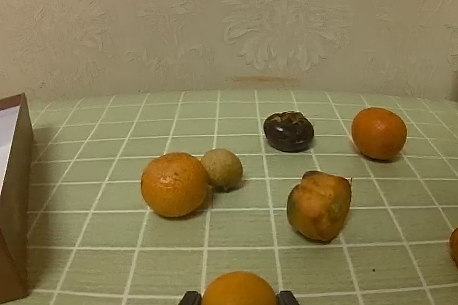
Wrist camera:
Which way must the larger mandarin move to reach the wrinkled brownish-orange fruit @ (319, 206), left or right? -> right
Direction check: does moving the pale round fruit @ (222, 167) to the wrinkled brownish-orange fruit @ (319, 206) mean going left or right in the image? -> right
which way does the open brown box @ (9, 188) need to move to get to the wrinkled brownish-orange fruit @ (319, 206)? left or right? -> right
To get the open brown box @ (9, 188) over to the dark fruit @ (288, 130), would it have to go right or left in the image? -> right
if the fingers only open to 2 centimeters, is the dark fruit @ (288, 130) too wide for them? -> yes
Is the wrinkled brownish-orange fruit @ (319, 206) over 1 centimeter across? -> yes
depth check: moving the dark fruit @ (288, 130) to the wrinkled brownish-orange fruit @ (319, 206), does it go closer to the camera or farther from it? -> closer
